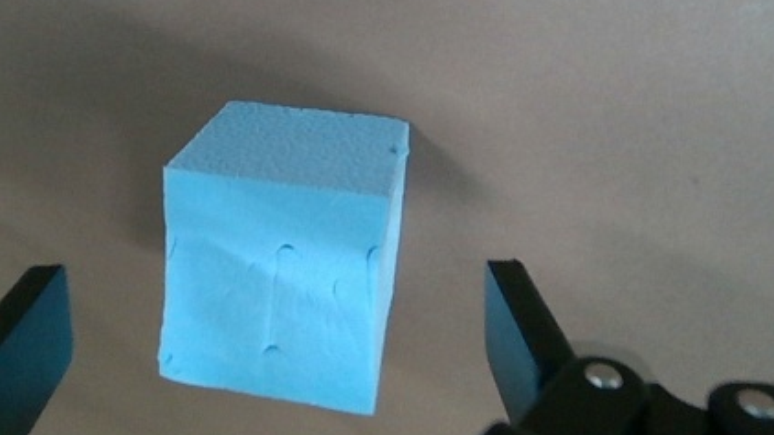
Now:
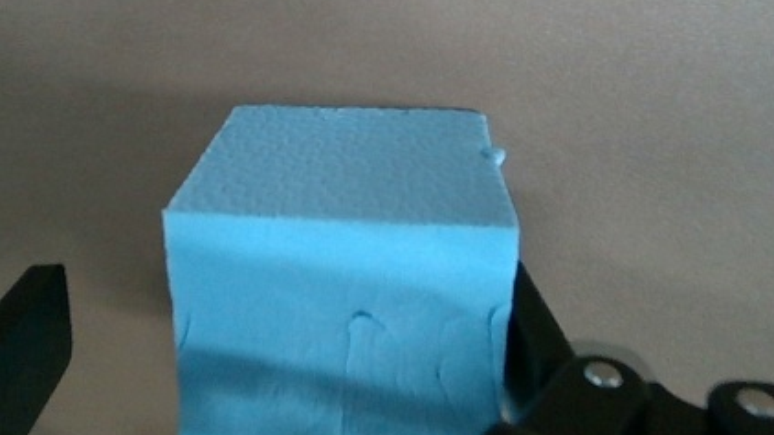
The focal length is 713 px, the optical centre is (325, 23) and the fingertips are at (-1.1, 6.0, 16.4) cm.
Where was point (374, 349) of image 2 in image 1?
[294, 271]
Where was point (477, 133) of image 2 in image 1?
[396, 135]
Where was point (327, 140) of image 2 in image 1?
[286, 131]
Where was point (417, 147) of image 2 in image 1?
[347, 141]
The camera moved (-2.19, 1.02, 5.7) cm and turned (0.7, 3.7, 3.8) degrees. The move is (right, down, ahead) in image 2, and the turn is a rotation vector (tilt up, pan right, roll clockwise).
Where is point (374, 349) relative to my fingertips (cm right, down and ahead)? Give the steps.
Match in image 1: (294, 271)
Lens distortion: small
Corrected for the turn = (294, 271) rotated by (-0.7, -3.7, -3.8) degrees = (264, 285)
Parallax in x = 264 - 374 = -110 px
Pixels from centre = 264 - 325 = -61 px
Depth = (focal length × move right - pixels from centre × move ahead) / parallax = (713 × (-2.19) - (-61) × 5.7) / (-110) = (-1561.47 - (-347.7)) / (-110) = -1213.77 / (-110) = 11.0 cm
Right of the camera = (x - centre x) × depth / focal length = (374 - 325) × 11.0 / 713 = 0.8 cm
Down from the camera = (y - centre y) × depth / focal length = (349 - 23) × 11.0 / 713 = 5.0 cm
From the fingertips = (right, down, depth) - fingertips = (0.8, 5.0, 11.0) - (-1.1, 6.0, 16.4) = (1.9, -1.0, -5.4) cm
Between the fingers? no
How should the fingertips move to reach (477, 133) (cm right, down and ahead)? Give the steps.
Match in image 1: (396, 135)
Lens distortion: small
Corrected for the turn = (396, 135) rotated by (-0.7, -3.7, -3.8) degrees = (357, 140)
Parallax in x = 357 - 477 = -120 px
Pixels from centre = 357 - 325 = 32 px
Depth = (focal length × move right - pixels from centre × move ahead) / parallax = (713 × (-2.19) - 32 × 5.7) / (-120) = (-1561.47 - 182.4) / (-120) = -1743.87 / (-120) = 14.5 cm
Right of the camera = (x - centre x) × depth / focal length = (477 - 325) × 14.5 / 713 = 3.1 cm
Down from the camera = (y - centre y) × depth / focal length = (133 - 23) × 14.5 / 713 = 2.2 cm
From the fingertips = (right, down, depth) - fingertips = (3.1, 2.2, 14.5) - (-1.1, 6.0, 16.4) = (4.2, -3.8, -1.9) cm
Between the fingers? no
